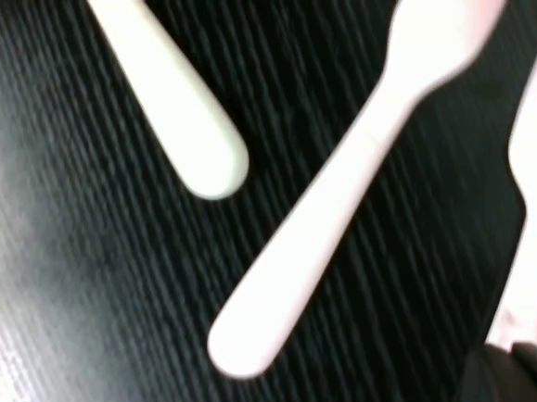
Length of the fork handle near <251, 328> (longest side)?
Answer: 107 mm
